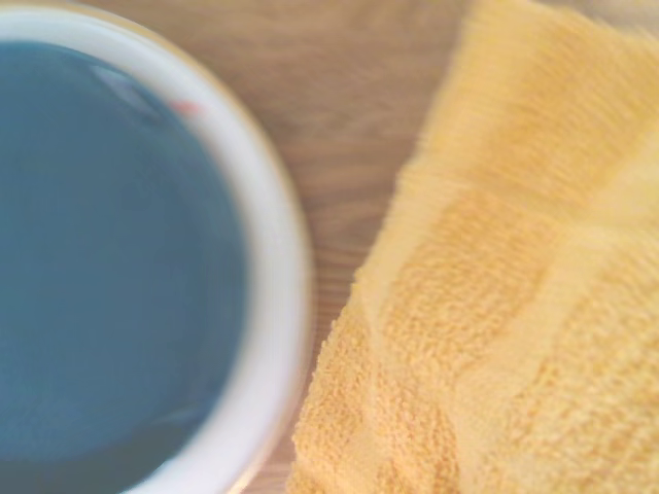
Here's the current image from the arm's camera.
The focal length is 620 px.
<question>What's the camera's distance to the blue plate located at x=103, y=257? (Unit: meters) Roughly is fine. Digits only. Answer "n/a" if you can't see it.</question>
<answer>0.27</answer>
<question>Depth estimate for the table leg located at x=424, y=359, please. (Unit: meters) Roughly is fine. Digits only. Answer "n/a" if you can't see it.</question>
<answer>n/a</answer>
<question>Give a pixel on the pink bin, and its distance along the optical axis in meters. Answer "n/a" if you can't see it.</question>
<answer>n/a</answer>
